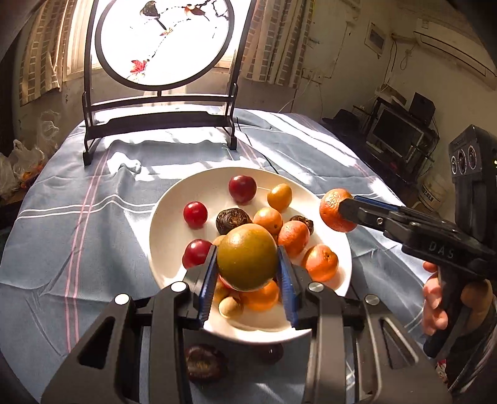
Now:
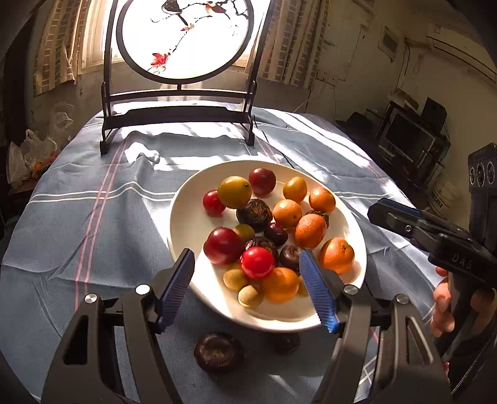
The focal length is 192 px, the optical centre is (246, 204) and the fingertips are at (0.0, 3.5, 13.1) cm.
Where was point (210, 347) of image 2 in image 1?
[194, 358]
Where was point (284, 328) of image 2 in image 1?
[265, 340]
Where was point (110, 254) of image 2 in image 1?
[96, 269]
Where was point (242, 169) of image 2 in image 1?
[223, 177]
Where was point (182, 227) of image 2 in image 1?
[162, 240]
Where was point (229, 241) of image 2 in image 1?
[206, 253]
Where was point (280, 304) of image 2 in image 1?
[261, 313]
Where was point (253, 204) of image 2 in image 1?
[232, 214]
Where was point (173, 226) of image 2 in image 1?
[153, 239]
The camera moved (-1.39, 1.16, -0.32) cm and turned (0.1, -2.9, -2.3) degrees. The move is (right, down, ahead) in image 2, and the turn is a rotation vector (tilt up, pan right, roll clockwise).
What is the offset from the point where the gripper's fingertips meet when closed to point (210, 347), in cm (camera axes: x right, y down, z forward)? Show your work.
Match in image 1: (194, 358)
Lens distortion: too large to triangulate
Depth: about 12.7 cm
Right of the camera: about -3.1 cm
Down from the camera: about 12.1 cm
Offset = (right, down, depth) - fingertips = (-3.1, 12.1, 12.7) - (0.0, 3.5, 13.1) = (-3.1, 8.6, -0.4) cm
Is that point where the fingertips would close? no
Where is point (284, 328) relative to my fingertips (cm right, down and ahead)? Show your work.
Match in image 1: (265, 340)
Lens distortion: too large to triangulate
Depth: about 13.4 cm
Right of the camera: about 3.2 cm
Down from the camera: about 10.5 cm
Offset = (right, down, depth) - fingertips = (3.2, 10.5, 13.4) - (0.0, 3.5, 13.1) = (3.2, 7.0, 0.3) cm
Is that point where the fingertips would close? no
